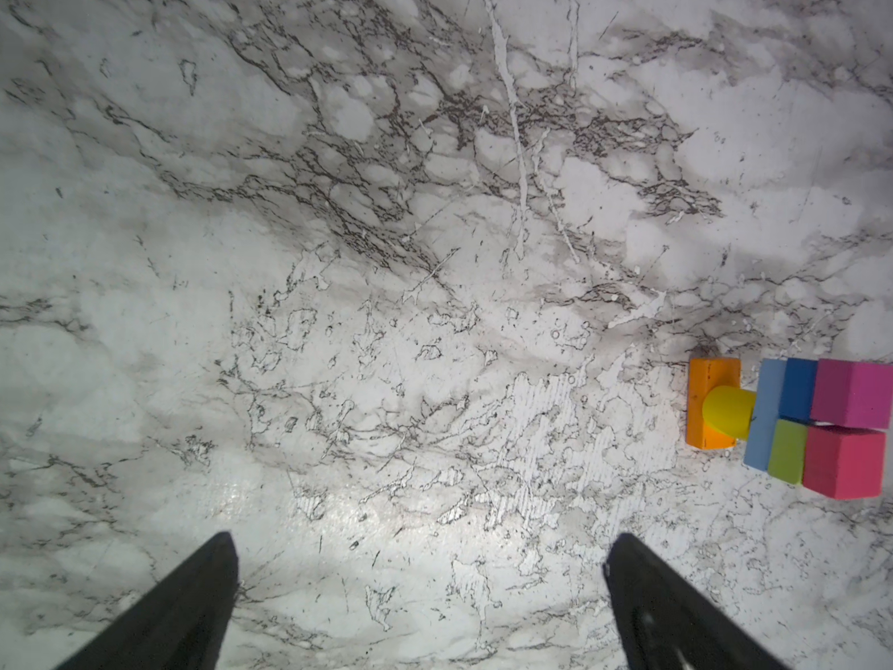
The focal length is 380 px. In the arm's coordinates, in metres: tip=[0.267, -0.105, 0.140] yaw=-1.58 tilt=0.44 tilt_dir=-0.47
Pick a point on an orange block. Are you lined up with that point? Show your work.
Orange block: at (711, 372)
Spot straight below the gripper: (370, 411)
Offset right in the image ≈ 0.226 m
Offset up in the image ≈ 0.018 m
Image right, in the arm's axes = (cos(yaw), sin(yaw)) = (cos(-1.58), sin(-1.58)) = (-0.009, -1.000)
Image up, in the arm's axes = (-sin(yaw), cos(yaw)) = (1.000, -0.009)
Move = offset right × image right + offset up × image up = 0.226 × (-0.009, -1.000) + 0.018 × (1.000, -0.009) = (0.016, -0.226) m
Target = tip + move = (0.267, -0.105) + (0.016, -0.226) = (0.283, -0.331) m
Distance to move = √(0.016² + (-0.226)²) = 0.227 m
Lined up (within 0.02 m)? 0.227 ≥ 0.02, so no
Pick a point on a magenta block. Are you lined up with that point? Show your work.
Magenta block: at (855, 386)
Spot straight below the gripper: (370, 411)
Offset right in the image ≈ 0.224 m
Offset up in the image ≈ 0.023 m
Image right, in the arm's axes = (cos(yaw), sin(yaw)) = (cos(-1.58), sin(-1.58)) = (-0.009, -1.000)
Image up, in the arm's axes = (-sin(yaw), cos(yaw)) = (1.000, -0.009)
Move = offset right × image right + offset up × image up = 0.224 × (-0.009, -1.000) + 0.023 × (1.000, -0.009) = (0.021, -0.224) m
Target = tip + move = (0.267, -0.105) + (0.021, -0.224) = (0.288, -0.329) m
Distance to move = √(0.021² + (-0.224)²) = 0.225 m
Lined up (within 0.02 m)? 0.225 ≥ 0.02, so no
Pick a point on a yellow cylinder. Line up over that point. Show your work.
Yellow cylinder: at (730, 403)
Spot straight below the gripper: (370, 411)
Offset right in the image ≈ 0.227 m
Offset up in the image ≈ 0.001 m
Image right, in the arm's axes = (cos(yaw), sin(yaw)) = (cos(-1.58), sin(-1.58)) = (-0.009, -1.000)
Image up, in the arm's axes = (-sin(yaw), cos(yaw)) = (1.000, -0.009)
Move = offset right × image right + offset up × image up = 0.227 × (-0.009, -1.000) + 0.001 × (1.000, -0.009) = (-0.001, -0.227) m
Target = tip + move = (0.267, -0.105) + (-0.001, -0.227) = (0.266, -0.332) m
Distance to move = √((-0.001)² + (-0.227)²) = 0.227 m
Lined up before moving (within 0.02 m)? 0.227 ≥ 0.02, so no
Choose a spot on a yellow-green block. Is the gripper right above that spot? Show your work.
Yellow-green block: at (790, 433)
Spot straight below the gripper: (370, 411)
Offset right in the image ≈ 0.219 m
Offset up in the image ≈ -0.005 m
Image right, in the arm's axes = (cos(yaw), sin(yaw)) = (cos(-1.58), sin(-1.58)) = (-0.009, -1.000)
Image up, in the arm's axes = (-sin(yaw), cos(yaw)) = (1.000, -0.009)
Move = offset right × image right + offset up × image up = 0.219 × (-0.009, -1.000) + (-0.005) × (1.000, -0.009) = (-0.007, -0.219) m
Target = tip + move = (0.267, -0.105) + (-0.007, -0.219) = (0.260, -0.324) m
Distance to move = √((-0.007)² + (-0.219)²) = 0.219 m
Lined up (within 0.02 m)? 0.219 ≥ 0.02, so no
